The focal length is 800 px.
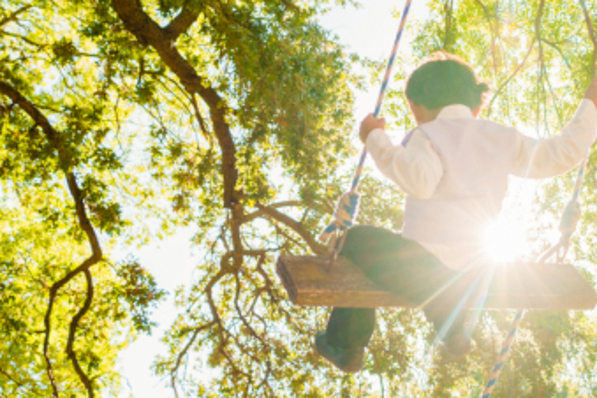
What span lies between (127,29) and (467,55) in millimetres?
3615

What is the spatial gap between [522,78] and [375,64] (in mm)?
1524

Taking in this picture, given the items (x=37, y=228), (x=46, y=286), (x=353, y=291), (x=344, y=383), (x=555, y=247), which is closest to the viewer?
(x=353, y=291)

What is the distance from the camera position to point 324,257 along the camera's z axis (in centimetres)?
336

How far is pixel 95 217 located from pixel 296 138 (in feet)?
7.14

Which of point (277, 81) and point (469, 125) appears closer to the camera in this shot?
point (469, 125)

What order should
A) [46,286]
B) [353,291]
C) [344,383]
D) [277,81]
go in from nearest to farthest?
[353,291]
[277,81]
[344,383]
[46,286]

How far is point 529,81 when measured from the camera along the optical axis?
809 cm

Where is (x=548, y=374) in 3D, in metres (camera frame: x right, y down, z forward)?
(2.23, 1.57, 6.94)

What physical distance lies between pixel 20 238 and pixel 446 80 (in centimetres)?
932

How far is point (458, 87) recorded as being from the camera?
3604 millimetres

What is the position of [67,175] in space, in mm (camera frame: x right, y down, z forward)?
(-1914, -197, 7172)

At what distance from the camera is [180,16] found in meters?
6.70

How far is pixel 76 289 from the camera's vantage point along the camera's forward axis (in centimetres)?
930

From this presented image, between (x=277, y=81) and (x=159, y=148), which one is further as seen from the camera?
(x=159, y=148)

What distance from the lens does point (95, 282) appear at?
9.95 meters

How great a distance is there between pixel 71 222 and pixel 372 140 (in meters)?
6.93

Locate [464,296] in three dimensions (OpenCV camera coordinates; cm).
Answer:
(69, 41, 331)

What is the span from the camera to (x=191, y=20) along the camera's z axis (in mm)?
6533

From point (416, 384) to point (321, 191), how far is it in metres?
2.18

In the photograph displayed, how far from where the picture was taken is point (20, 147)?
7.70 m

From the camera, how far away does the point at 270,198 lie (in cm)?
748
